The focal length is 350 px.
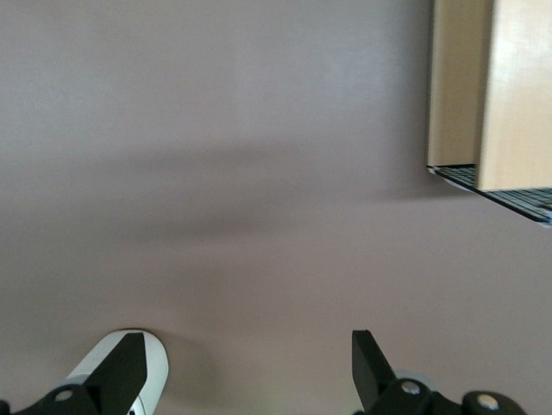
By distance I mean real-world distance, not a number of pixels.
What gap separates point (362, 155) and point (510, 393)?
0.508 m

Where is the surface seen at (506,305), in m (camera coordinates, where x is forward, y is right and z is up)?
(0.566, 0.377, -0.161)

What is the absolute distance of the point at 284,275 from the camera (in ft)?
1.877

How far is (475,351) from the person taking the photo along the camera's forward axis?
59.2 centimetres

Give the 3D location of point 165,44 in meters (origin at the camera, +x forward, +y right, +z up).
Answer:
(0.484, -0.155, 0.227)

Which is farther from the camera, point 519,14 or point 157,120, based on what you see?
point 157,120

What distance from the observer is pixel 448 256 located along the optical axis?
54.8cm

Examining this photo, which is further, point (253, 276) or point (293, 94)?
point (253, 276)

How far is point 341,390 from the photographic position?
63.1cm

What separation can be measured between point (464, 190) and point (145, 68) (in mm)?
500

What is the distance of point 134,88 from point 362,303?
0.487 meters

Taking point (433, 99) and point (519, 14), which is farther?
point (433, 99)

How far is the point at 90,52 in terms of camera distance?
0.492m

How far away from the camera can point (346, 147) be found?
510 mm

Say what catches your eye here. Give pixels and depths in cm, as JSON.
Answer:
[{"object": "box", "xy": [497, 90], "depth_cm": 33.8}]

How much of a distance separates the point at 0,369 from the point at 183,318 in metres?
0.387

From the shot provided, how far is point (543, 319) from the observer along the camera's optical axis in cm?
56.9

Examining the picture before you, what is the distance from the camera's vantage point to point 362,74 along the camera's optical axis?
0.481m
